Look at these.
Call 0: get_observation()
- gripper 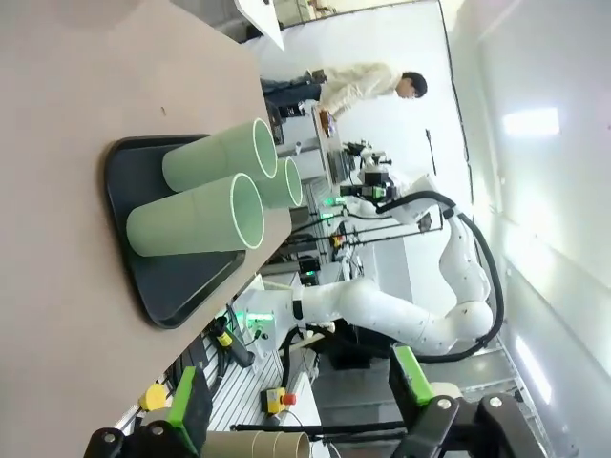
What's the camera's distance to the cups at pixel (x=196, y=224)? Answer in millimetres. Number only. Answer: 355
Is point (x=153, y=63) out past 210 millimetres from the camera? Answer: yes
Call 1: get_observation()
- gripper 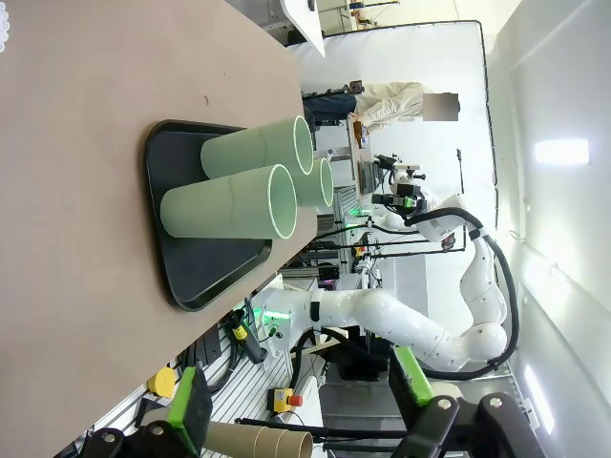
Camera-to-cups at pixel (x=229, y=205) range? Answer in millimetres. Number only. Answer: 369
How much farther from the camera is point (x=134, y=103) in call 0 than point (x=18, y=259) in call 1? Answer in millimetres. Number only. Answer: 193
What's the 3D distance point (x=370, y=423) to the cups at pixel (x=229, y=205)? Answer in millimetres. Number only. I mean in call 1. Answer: 3733
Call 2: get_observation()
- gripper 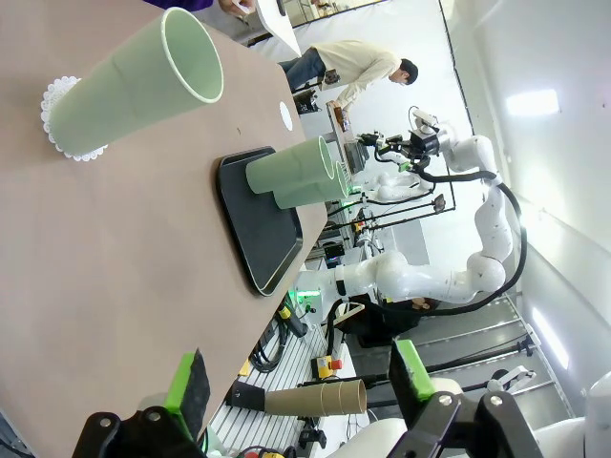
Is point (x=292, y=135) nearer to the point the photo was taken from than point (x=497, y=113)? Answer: yes
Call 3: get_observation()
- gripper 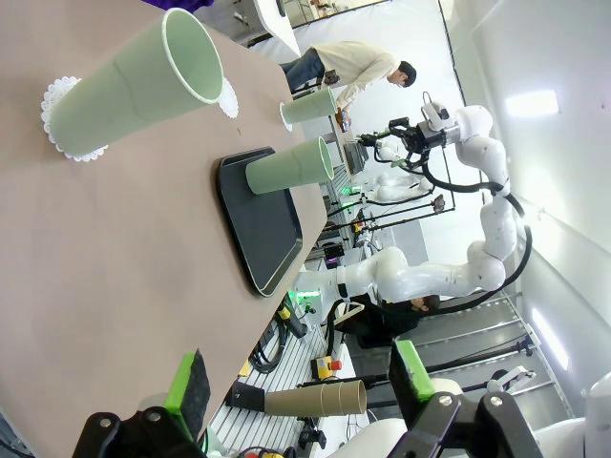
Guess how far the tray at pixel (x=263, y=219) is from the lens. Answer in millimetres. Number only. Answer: 691
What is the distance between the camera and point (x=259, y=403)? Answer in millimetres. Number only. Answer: 756
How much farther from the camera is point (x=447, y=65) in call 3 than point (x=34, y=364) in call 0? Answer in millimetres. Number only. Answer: 3005
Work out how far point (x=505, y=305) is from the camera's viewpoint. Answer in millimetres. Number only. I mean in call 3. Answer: 4184
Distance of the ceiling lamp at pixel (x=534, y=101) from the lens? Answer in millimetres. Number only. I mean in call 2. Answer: 2748
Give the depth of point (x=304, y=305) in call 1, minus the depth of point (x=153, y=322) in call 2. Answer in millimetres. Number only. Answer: 621
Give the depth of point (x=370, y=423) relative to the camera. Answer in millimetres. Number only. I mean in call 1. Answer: 3343
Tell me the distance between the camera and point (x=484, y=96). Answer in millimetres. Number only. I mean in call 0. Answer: 3332
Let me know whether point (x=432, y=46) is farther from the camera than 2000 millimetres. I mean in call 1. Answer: yes
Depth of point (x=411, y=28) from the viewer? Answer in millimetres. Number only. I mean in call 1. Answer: 2939
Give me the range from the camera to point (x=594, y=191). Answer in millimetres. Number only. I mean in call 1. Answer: 2142
